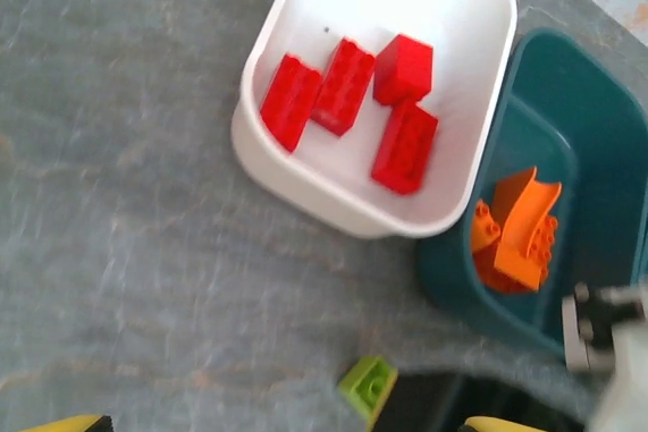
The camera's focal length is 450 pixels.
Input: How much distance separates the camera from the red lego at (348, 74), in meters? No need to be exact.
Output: The red lego at (348, 74) sits about 0.32 meters away.
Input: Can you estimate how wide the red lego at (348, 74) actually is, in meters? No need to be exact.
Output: Close to 0.03 meters.
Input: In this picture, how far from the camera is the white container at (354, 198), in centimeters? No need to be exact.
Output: It's roughly 25 centimeters from the lens.
